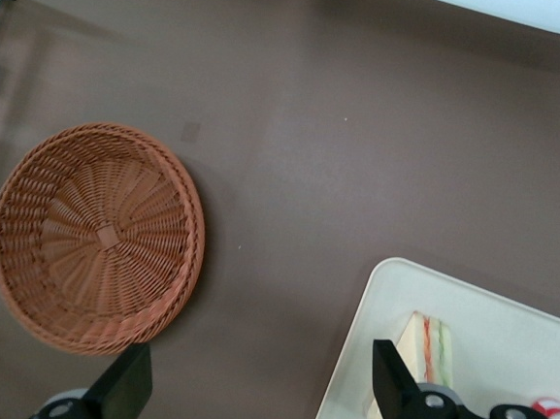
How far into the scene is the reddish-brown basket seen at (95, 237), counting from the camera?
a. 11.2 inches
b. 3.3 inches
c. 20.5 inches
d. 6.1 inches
c
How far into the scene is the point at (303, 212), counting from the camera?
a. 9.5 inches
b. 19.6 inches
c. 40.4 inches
b
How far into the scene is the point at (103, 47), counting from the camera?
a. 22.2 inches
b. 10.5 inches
a
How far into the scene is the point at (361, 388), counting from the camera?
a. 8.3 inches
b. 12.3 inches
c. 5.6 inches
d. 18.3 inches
d
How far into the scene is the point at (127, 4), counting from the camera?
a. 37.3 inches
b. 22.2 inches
b
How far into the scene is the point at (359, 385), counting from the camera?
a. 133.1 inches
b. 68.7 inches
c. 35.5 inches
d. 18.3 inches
d
